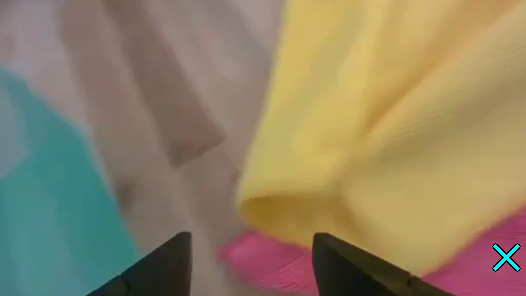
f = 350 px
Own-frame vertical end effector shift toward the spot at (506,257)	Down
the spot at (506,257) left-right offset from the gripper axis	Right: 11.2 centimetres
